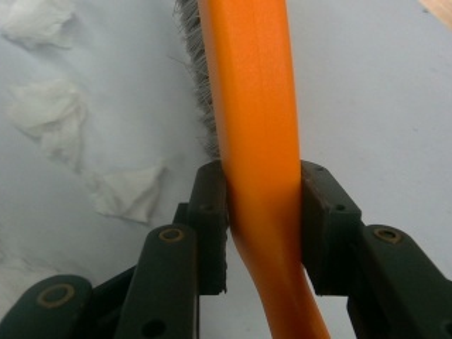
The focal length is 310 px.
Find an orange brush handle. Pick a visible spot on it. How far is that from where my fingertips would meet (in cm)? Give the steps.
Where the fingertips would meet: at (256, 187), depth ≈ 11.2 cm
Orange brush handle: at (245, 24), depth ≈ 7.9 cm
Forward = object depth - fingertip depth = 7.9 - 11.2 = -3.3 cm
Right of the fingertips ≈ -0.6 cm
Down from the fingertips ≈ -4.4 cm
Total distance = √(forward² + right² + down²) = √((-3.3)² + (-0.6)² + (-4.4)²) = 5.5 cm
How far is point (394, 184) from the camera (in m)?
0.186
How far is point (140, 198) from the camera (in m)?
0.160
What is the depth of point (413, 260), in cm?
6.2
